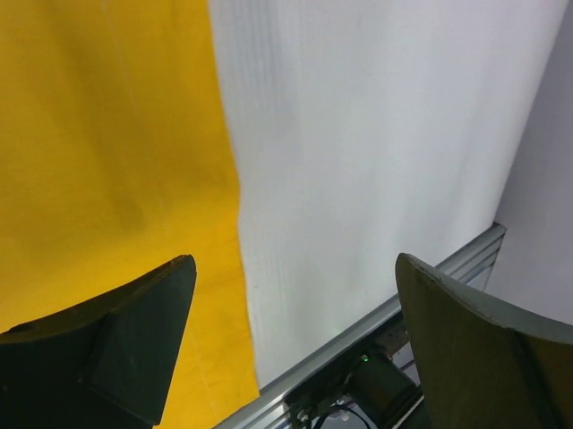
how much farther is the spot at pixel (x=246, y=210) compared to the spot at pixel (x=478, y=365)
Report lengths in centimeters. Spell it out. Thirteen centimetres
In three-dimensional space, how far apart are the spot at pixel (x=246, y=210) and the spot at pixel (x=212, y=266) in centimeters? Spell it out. Four centimetres
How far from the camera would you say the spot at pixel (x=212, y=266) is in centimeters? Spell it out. Twenty-one centimetres
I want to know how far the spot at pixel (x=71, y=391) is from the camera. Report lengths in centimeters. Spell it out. Seven centimetres
